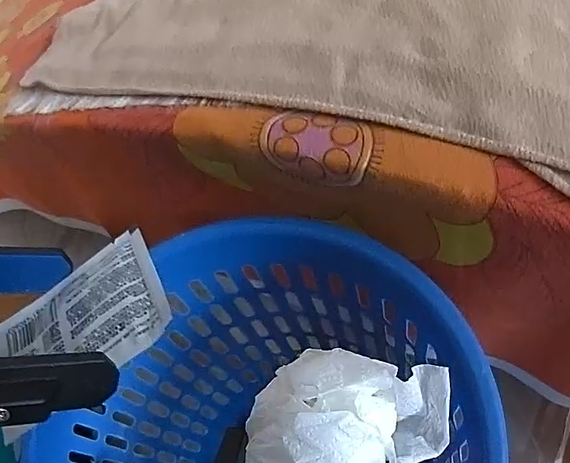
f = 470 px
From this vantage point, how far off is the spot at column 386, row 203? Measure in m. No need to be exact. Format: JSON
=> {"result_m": 0.21}
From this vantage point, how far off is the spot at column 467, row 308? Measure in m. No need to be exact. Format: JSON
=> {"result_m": 0.24}
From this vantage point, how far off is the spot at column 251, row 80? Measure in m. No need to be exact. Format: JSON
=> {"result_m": 0.24}
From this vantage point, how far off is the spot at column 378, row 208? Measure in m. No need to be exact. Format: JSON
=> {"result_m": 0.21}
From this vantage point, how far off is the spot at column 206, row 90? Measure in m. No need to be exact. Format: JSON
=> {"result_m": 0.25}
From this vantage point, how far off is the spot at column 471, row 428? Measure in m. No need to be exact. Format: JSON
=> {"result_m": 0.18}
